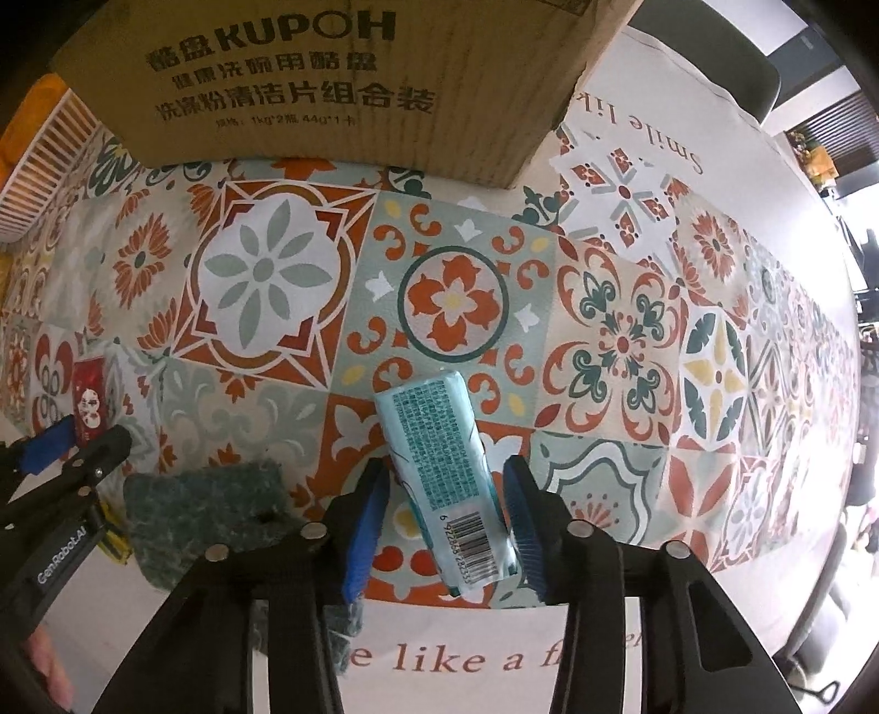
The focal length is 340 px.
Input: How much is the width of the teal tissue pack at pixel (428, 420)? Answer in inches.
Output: I'd estimate 1 inch.
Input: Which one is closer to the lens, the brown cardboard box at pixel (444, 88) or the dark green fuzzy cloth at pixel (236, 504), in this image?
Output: That's the brown cardboard box.
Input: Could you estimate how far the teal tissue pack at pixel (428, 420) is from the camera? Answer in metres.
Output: About 0.09 metres from the camera.
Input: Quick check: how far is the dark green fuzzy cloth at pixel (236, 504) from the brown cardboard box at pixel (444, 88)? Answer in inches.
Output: Just about 7 inches.
